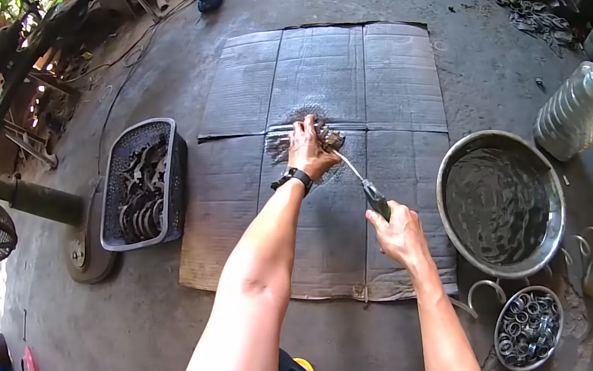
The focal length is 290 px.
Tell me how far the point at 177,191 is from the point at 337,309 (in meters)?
0.472

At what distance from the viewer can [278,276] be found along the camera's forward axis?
0.292 meters

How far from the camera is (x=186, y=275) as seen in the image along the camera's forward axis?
63.8 centimetres

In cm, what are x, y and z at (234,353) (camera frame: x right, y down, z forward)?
(-5.3, 12.9, 19.2)

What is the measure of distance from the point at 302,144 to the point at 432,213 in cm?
31.9

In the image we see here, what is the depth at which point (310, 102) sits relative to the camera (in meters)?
0.711

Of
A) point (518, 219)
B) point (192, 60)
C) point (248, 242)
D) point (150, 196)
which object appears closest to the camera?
point (248, 242)

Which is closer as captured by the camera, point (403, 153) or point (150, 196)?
point (403, 153)

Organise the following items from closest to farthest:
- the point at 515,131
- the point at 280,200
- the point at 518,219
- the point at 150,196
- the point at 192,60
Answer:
the point at 280,200 < the point at 518,219 < the point at 515,131 < the point at 150,196 < the point at 192,60

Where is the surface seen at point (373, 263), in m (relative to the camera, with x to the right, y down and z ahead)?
(0.159, 0.162, 0.563)

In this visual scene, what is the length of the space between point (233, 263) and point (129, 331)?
0.642 meters

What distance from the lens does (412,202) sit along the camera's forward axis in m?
0.578

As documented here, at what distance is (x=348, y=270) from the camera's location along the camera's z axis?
568 mm

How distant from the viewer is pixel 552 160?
0.510 m

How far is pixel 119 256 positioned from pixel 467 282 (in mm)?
911

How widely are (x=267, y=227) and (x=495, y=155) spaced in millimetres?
519

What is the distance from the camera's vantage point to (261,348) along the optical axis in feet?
0.678

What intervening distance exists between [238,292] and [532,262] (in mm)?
582

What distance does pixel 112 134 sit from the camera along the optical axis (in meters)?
0.861

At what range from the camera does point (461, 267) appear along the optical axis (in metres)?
0.507

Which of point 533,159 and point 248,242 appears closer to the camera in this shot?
point 248,242

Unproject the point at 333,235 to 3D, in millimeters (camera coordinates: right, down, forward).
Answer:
(79, 106, 596)

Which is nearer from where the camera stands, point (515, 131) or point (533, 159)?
point (533, 159)
